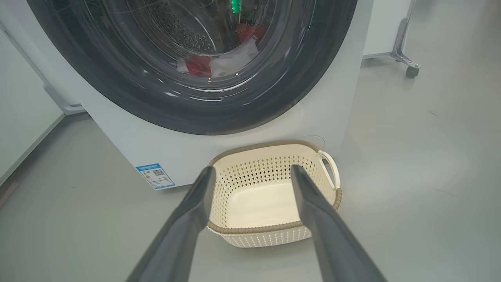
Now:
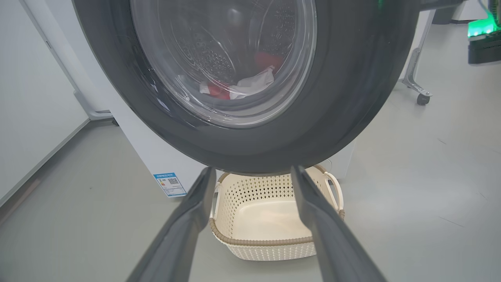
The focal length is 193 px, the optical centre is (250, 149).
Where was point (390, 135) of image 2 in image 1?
[381, 110]
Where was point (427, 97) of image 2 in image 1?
[416, 69]
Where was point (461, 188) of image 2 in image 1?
[454, 158]
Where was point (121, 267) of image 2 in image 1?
[110, 267]
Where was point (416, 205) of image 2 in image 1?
[410, 178]
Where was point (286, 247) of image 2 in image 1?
[282, 232]
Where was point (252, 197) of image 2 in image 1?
[244, 183]
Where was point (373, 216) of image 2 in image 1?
[368, 192]
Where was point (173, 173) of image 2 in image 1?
[157, 164]
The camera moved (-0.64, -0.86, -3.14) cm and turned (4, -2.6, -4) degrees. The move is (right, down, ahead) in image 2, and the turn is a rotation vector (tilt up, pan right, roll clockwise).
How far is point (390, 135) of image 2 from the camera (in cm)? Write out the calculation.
In image 1: (381, 110)
Lens distortion: small
Corrected for the turn = (381, 110) rotated by (-4, 2.6, 4) degrees = (395, 132)
Shift in x = 395 - 390 = 5 px, too small to triangulate
Estimated depth ≈ 74.6 cm
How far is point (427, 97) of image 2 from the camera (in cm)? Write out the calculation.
In image 1: (416, 69)
Lens distortion: too large to triangulate
Estimated depth ≈ 84.6 cm
